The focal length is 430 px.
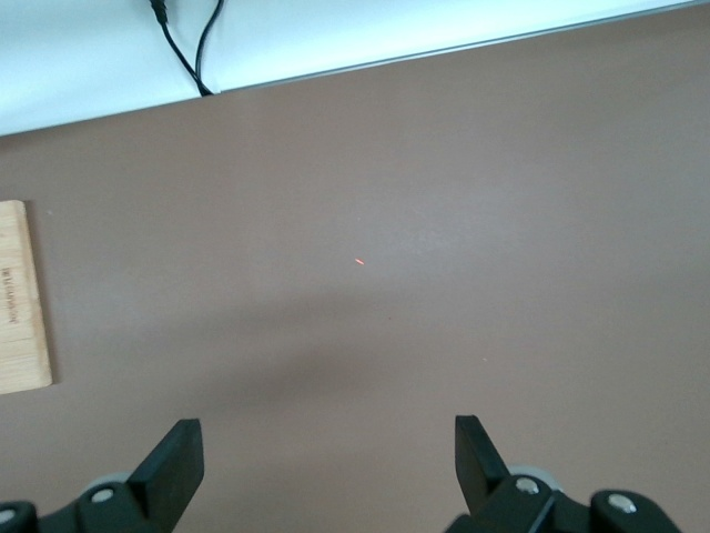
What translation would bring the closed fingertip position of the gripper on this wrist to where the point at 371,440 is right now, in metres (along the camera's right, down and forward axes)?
(0.027, 0.156, 0.373)

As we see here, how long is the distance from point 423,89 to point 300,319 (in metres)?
0.327

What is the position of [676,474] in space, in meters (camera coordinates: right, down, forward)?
(0.391, 0.254, 0.523)

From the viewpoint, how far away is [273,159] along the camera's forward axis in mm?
543

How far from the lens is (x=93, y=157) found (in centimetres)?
55.1

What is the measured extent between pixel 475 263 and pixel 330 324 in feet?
0.644

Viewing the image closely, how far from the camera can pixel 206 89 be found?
1.801ft

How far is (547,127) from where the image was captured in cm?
53.1

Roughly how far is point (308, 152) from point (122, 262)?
278 millimetres

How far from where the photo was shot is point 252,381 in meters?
0.543

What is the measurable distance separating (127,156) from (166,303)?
7.78 inches

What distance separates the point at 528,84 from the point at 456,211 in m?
0.182

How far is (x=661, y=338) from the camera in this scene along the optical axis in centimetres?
52.5

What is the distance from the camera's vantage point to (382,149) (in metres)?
0.538

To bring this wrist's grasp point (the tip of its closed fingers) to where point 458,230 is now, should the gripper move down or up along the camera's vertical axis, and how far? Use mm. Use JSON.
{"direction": "up", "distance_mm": 107}

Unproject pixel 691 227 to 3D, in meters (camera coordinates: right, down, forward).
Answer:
(0.411, -0.051, 0.524)

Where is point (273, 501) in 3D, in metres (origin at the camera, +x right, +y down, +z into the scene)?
(-0.107, 0.296, 0.541)

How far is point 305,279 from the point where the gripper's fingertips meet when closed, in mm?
384

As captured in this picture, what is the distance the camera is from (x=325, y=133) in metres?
0.541

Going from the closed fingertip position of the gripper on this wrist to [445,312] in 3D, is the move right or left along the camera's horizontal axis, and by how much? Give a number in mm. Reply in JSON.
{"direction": "right", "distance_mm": 120}

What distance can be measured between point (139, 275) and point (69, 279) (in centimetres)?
9.3

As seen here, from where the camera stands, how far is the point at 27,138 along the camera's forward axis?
555mm
